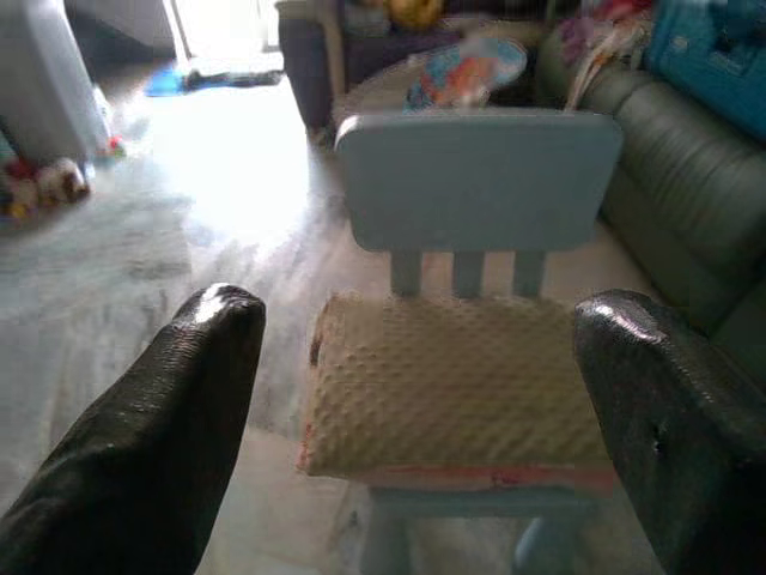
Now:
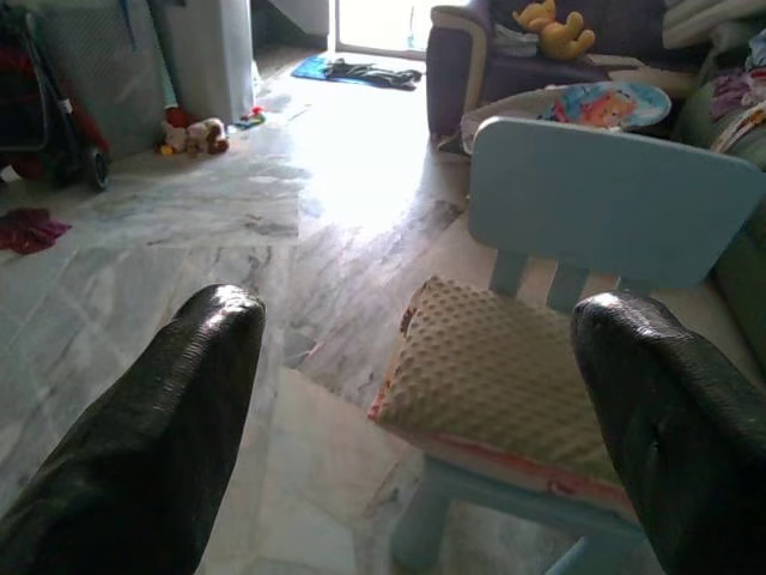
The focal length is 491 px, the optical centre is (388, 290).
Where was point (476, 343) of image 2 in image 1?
[390, 359]
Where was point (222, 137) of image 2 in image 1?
[79, 180]
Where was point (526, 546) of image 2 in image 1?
[492, 527]
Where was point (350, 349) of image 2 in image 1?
[273, 378]
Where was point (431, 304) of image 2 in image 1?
[336, 328]
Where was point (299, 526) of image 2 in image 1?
out of view
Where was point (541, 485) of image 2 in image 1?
[486, 484]
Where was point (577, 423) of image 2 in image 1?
[507, 416]
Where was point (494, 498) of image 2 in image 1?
[447, 508]
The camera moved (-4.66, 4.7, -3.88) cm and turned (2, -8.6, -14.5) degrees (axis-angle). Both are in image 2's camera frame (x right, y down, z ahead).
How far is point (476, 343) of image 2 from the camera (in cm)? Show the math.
In image 1: (390, 359)
Lens distortion: small
With the camera's turn undone = (390, 359) rotated by (-2, 8.6, 14.5) degrees = (444, 385)
Shift in y = 385 - 343 = 42 px
Pixels from centre = 385 - 290 = 95 px
Depth = (focal length * move down - pixels from centre * move ahead) / shift = (491 * 4.7 - 95 * (-3.88)) / 42 = (2307.7 - (-368.6)) / 42 = 2676.3 / 42 = 63.7 cm
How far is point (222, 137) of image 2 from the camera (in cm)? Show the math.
In image 1: (79, 180)
Lens distortion: small
With the camera's turn undone = (79, 180) rotated by (-2, 8.6, 14.5) degrees = (206, 146)
Shift in x = 206 - 222 = -16 px
Pixels from centre = 206 - 388 = -182 px
Depth = (focal length * move right - pixels from centre * move ahead) / shift = (491 * (-4.66) - (-182) * (-3.88)) / (-16) = (-2288.06 - 706.16) / (-16) = -2994.22 / (-16) = 187.1 cm
